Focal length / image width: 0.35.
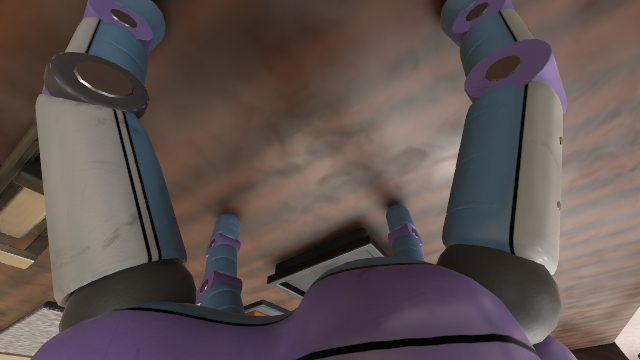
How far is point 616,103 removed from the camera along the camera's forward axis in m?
0.165

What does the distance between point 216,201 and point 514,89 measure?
208 mm

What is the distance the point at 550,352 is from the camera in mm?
53

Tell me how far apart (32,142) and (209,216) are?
0.120 m

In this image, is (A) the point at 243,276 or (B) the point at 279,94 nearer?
(B) the point at 279,94

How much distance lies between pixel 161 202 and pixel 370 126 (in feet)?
0.452

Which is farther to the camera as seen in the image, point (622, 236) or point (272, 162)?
point (622, 236)

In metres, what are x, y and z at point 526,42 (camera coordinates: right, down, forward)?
(0.060, -0.040, 0.070)

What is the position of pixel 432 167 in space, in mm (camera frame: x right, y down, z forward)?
(92, -10, 196)

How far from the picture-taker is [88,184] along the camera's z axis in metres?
0.052

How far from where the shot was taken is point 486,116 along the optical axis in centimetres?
6.6

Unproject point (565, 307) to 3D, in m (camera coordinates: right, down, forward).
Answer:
(0.464, 0.241, 0.452)

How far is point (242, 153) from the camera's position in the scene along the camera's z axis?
0.177 metres

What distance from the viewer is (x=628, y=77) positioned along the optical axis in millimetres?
153

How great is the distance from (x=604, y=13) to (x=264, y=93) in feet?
0.628

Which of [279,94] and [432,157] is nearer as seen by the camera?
[279,94]

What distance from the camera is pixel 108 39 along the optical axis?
0.257 ft

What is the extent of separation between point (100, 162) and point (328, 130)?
13.0 cm

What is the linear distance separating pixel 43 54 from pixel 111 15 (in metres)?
0.083

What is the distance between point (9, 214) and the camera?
17.6 centimetres

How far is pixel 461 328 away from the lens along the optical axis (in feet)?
0.087

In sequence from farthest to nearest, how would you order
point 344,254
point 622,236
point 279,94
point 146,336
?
point 622,236
point 344,254
point 279,94
point 146,336

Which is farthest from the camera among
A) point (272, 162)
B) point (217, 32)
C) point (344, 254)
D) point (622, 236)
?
point (622, 236)
